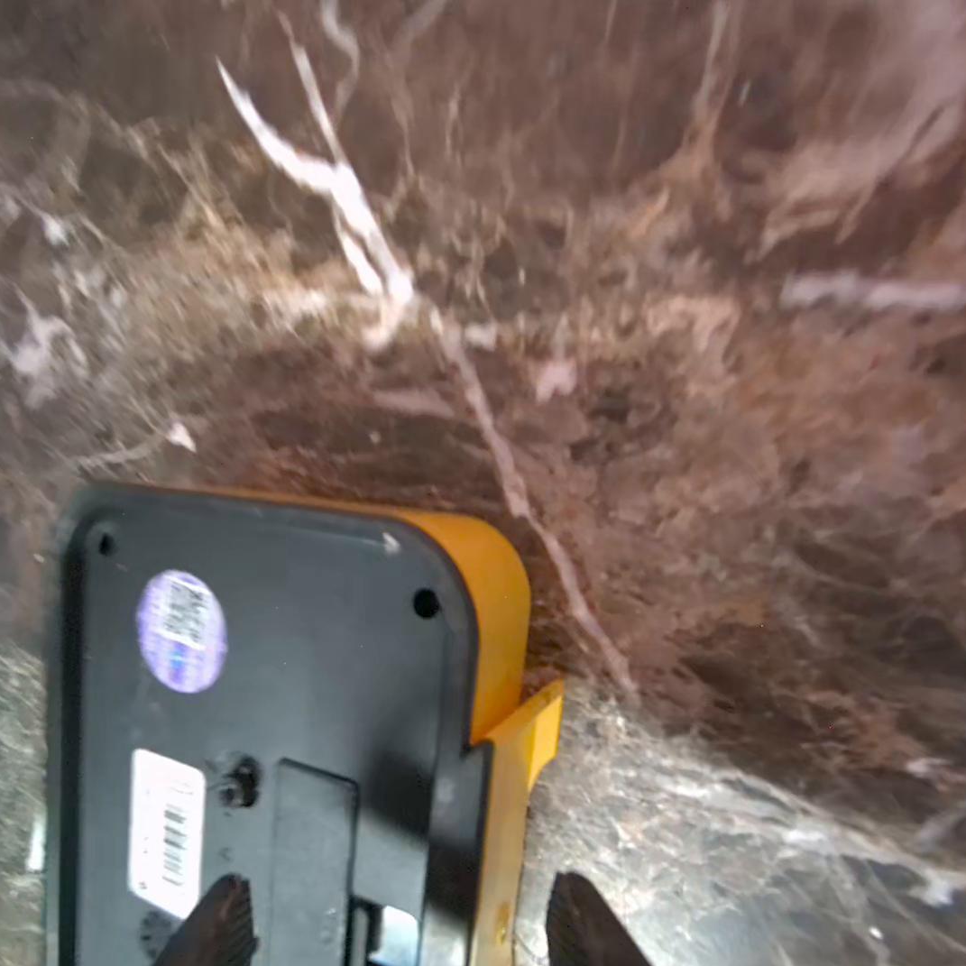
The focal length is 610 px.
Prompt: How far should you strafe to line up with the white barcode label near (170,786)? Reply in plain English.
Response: 4.8 centimetres to the left.

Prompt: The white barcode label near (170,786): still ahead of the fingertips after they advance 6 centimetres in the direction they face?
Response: Nope.

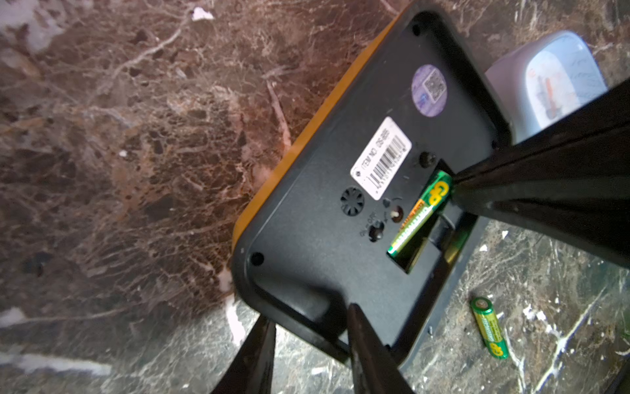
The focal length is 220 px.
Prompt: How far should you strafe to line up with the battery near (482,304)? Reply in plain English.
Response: 13.5 centimetres to the right.

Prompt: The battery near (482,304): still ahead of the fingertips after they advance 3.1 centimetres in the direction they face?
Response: Yep.

